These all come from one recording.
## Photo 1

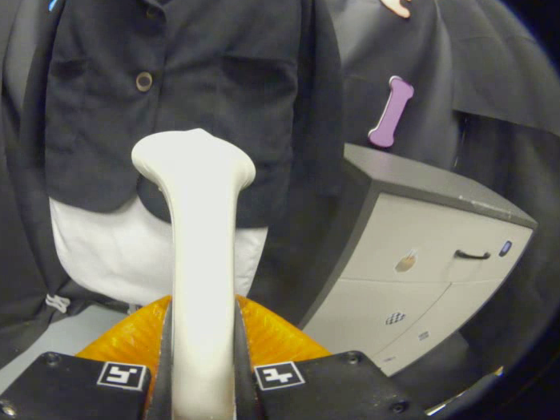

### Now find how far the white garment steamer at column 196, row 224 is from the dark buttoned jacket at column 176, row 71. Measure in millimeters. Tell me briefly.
Somewhere around 238 millimetres.

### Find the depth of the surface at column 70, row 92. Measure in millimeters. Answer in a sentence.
The depth is 218 millimetres.

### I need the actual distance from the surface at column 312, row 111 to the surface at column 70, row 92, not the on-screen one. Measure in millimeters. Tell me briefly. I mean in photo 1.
Estimated: 335 millimetres.

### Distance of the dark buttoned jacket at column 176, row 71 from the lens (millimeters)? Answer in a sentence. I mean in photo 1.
It's roughly 246 millimetres from the lens.

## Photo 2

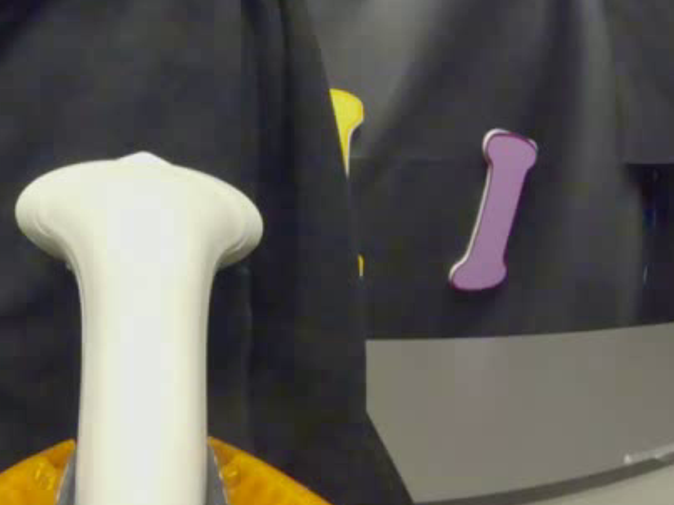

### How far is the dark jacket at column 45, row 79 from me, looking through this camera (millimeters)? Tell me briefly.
Looks like 255 millimetres.

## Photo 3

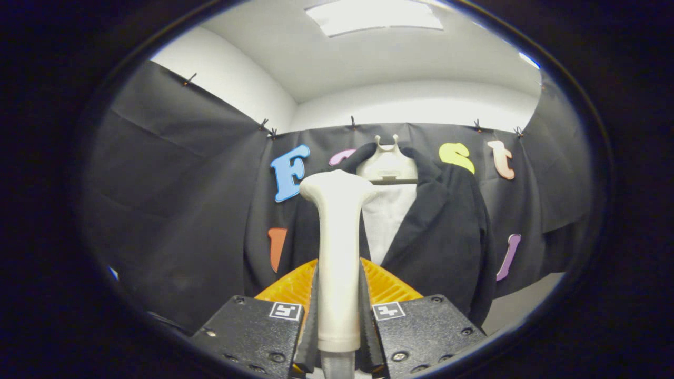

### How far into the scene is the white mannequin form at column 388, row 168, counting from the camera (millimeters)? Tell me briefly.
Around 350 millimetres.

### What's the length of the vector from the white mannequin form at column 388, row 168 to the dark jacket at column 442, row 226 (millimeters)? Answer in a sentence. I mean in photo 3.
It comes to 178 millimetres.

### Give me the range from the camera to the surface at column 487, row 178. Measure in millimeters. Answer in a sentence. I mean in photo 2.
Its depth is about 880 millimetres.

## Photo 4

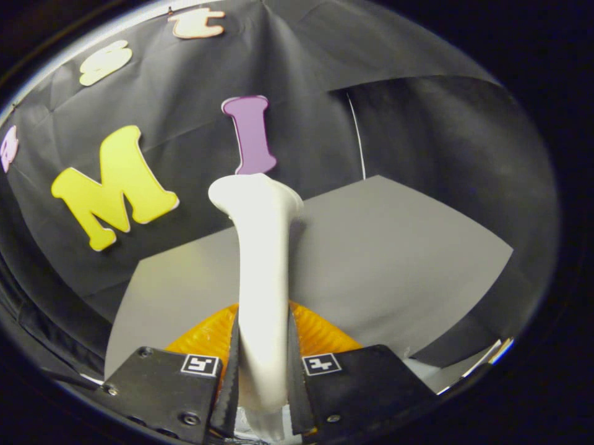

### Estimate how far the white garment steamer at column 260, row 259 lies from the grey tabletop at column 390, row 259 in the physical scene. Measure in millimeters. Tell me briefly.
Just about 141 millimetres.

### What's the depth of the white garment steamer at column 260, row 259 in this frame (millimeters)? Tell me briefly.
About 135 millimetres from the camera.

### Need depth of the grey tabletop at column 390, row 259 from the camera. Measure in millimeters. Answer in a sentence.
The grey tabletop at column 390, row 259 sits about 195 millimetres away.

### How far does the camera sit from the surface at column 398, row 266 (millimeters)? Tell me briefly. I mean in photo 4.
Looks like 183 millimetres.

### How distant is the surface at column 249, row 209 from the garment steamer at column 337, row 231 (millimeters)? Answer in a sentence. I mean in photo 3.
They're about 833 millimetres apart.

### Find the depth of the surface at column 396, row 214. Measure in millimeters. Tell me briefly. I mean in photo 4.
267 millimetres or so.

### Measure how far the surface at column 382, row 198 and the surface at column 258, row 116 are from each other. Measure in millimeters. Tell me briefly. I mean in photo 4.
Just about 444 millimetres.

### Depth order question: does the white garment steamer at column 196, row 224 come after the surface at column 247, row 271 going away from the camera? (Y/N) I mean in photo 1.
N

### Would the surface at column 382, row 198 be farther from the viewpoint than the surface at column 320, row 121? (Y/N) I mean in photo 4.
N

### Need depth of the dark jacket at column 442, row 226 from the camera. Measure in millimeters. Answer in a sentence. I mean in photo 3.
That's 248 millimetres.

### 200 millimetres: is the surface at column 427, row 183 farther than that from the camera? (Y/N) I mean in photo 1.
Y

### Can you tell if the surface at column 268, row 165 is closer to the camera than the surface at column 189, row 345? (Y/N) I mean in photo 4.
N

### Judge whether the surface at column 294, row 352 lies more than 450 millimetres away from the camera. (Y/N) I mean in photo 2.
N

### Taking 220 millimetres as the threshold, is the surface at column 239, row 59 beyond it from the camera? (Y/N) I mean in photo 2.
Y

